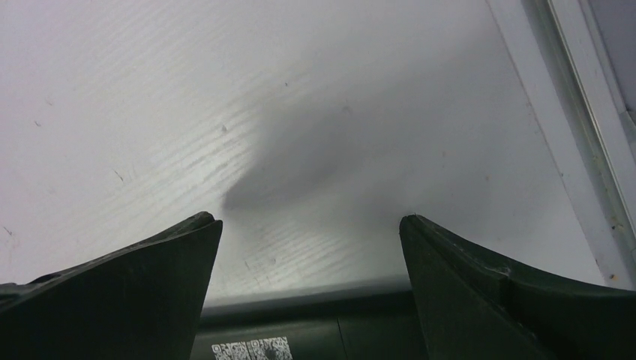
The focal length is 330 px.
Seen from the camera, the point at (166, 324) lies at a depth of 9.6 centimeters.
The camera's distance to the point at (316, 213) comes out to 15.5 centimeters.
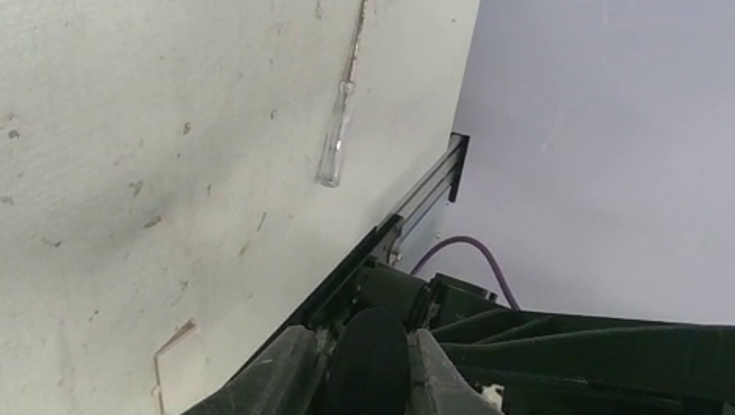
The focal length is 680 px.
Seen from the camera, the point at (21, 201) lies at a depth of 23.4 centimeters.
The camera's distance to the point at (731, 348) comes out to 19.6 centimeters.
